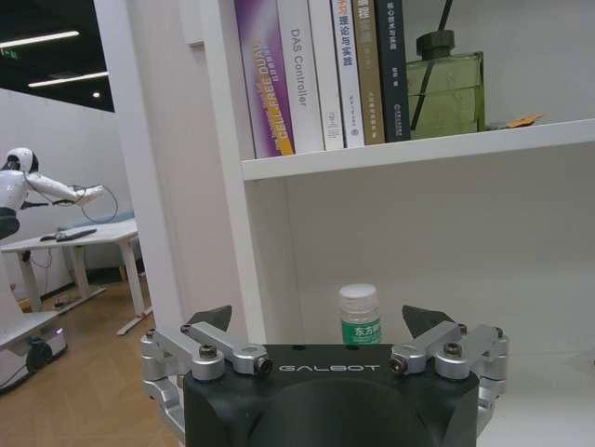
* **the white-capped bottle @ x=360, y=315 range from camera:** 365 mm
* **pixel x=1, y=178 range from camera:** 2310 mm
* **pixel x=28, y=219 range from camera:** 3620 mm
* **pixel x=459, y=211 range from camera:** 551 mm
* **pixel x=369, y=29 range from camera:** 349 mm
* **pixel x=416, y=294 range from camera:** 582 mm
